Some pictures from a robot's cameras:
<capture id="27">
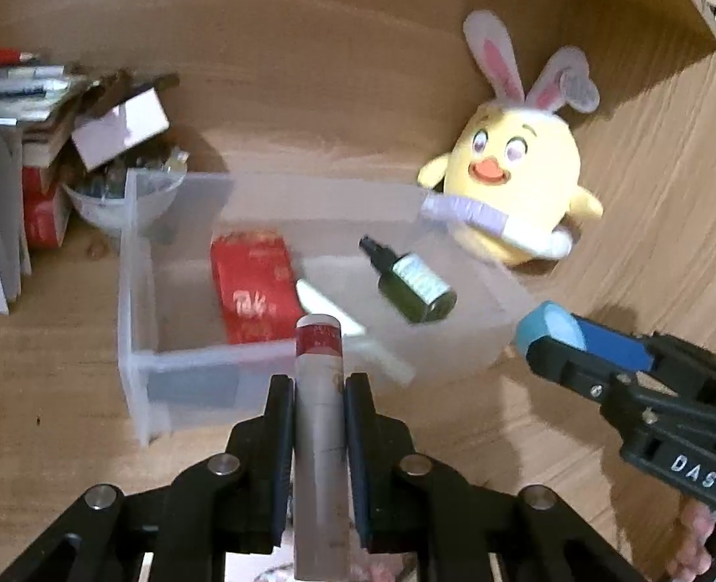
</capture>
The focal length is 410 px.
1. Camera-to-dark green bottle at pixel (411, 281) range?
~303 millimeters.
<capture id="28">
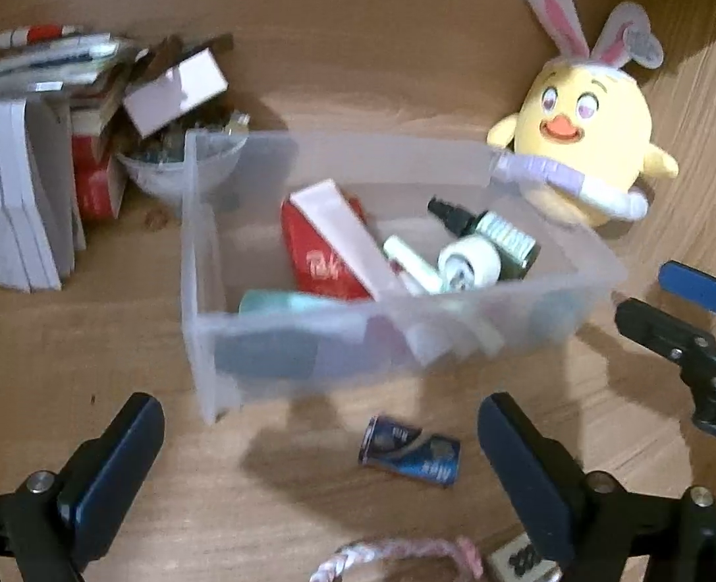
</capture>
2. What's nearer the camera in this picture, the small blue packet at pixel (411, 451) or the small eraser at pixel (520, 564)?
The small eraser.
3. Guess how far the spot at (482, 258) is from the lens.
~259 millimeters.
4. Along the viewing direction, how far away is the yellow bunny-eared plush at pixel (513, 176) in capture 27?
~365 millimeters.
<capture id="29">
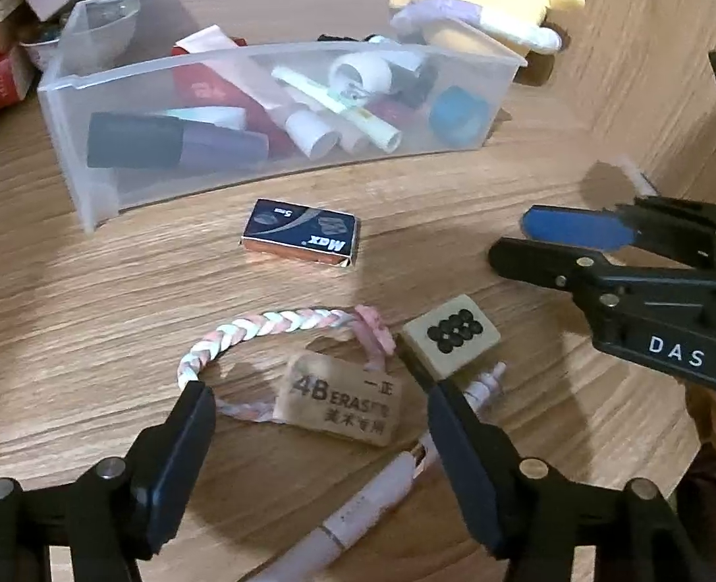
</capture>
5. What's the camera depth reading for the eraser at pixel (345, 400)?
~124 millimeters.
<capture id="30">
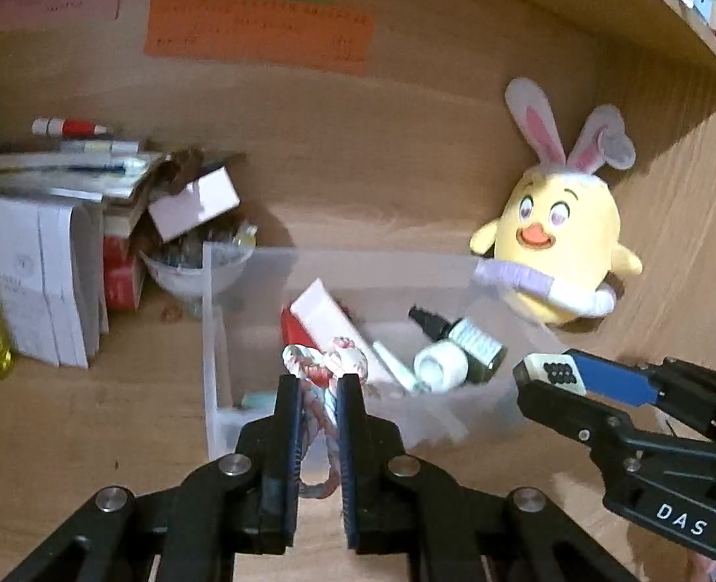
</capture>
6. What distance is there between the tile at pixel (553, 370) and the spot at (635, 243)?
~334 millimeters.
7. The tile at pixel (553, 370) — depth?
~179 millimeters.
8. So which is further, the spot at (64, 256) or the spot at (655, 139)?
The spot at (655, 139).
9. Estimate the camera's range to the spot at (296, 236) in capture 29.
~172 millimeters.
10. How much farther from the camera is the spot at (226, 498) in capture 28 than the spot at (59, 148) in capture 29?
39 millimeters.
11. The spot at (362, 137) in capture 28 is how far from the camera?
~270 millimeters.
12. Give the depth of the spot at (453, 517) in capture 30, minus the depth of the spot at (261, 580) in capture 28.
-71 millimeters.
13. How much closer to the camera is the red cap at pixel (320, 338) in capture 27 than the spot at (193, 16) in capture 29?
96 millimeters.
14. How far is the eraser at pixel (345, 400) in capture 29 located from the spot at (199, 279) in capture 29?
~80 millimeters.
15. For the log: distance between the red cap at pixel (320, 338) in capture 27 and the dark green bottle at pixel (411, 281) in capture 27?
~183 millimeters.
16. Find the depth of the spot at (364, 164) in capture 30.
~410 millimeters.
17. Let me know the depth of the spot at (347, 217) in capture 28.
~262 millimeters.
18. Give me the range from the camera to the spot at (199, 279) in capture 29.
~158 millimeters.
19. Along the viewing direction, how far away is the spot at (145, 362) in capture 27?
~142 millimeters.
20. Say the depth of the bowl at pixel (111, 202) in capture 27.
~244 millimeters.
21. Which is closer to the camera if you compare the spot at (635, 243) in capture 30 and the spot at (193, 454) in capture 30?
The spot at (193, 454) in capture 30.
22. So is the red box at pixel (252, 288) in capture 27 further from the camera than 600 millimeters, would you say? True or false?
False.
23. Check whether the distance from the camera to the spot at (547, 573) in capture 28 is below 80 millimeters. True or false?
False.
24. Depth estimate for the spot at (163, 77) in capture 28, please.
~229 millimeters.
